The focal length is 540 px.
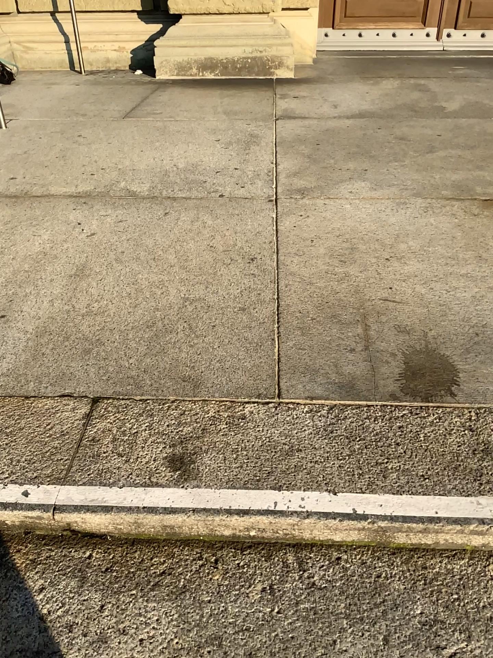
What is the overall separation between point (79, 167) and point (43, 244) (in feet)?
3.13

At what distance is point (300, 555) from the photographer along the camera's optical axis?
1189 millimetres

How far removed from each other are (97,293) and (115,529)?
0.86 meters

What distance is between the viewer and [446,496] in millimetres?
1149

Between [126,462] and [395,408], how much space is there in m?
0.67

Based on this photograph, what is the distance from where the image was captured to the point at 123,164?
2.97m

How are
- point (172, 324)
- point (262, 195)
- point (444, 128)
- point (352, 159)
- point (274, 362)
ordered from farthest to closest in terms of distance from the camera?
point (444, 128), point (352, 159), point (262, 195), point (172, 324), point (274, 362)

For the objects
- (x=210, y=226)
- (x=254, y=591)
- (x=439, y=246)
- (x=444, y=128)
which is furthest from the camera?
(x=444, y=128)

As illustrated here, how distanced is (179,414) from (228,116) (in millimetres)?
3068

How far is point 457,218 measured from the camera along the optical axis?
2.32 meters

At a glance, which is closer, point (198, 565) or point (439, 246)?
point (198, 565)

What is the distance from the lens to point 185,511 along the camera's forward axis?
114cm

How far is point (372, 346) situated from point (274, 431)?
447mm

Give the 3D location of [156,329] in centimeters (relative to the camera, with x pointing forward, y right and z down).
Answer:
(166, -27, 2)

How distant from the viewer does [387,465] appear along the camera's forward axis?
1221mm

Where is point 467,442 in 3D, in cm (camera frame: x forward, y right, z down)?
(127, 52, 28)

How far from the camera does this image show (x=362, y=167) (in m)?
2.87

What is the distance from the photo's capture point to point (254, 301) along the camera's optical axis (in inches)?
70.8

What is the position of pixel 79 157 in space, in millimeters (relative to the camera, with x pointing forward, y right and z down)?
(3109, -948, -943)

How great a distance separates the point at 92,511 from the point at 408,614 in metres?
0.68

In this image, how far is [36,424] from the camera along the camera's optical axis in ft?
4.38

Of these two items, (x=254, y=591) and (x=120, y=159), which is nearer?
(x=254, y=591)

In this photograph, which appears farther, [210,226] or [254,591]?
[210,226]
